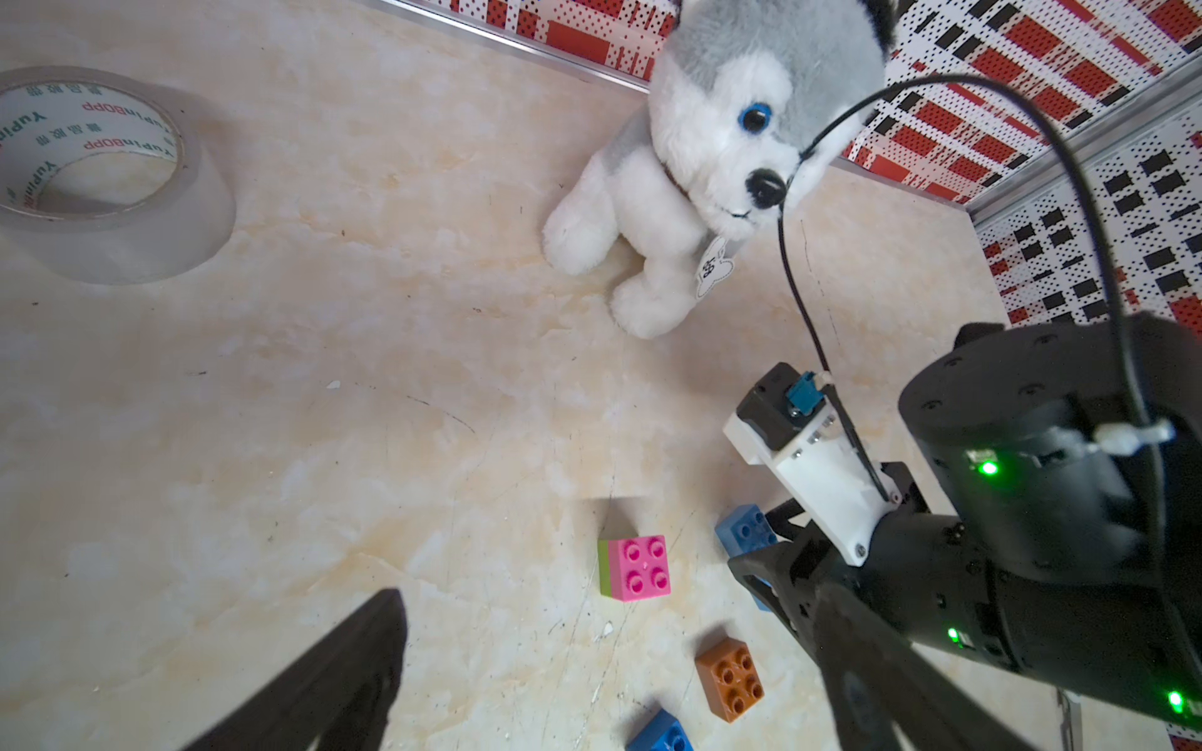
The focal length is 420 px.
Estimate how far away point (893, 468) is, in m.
0.243
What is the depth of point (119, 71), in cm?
26.7
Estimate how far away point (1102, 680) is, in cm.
13.8
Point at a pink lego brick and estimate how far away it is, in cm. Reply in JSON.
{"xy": [631, 559], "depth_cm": 25.1}
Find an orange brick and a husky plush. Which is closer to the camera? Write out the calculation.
Orange brick: at (732, 684), depth ≈ 26.5 cm
Husky plush: at (761, 66), depth ≈ 18.8 cm
Comparison: 18.8 < 26.5
Answer: husky plush
